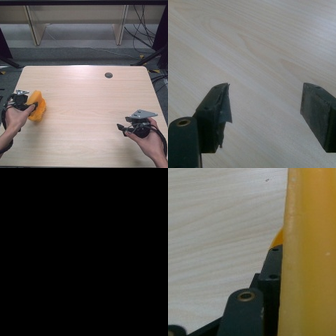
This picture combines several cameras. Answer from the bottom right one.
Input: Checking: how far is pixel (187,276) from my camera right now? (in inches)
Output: ~8.3 inches.
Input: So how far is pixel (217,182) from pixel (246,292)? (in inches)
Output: ~8.0 inches.
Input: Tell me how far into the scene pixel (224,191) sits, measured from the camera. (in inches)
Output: ~9.7 inches.
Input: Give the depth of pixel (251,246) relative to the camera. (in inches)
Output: ~8.3 inches.
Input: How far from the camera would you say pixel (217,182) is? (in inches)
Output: ~10.0 inches.
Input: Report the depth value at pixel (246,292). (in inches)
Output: ~3.1 inches.
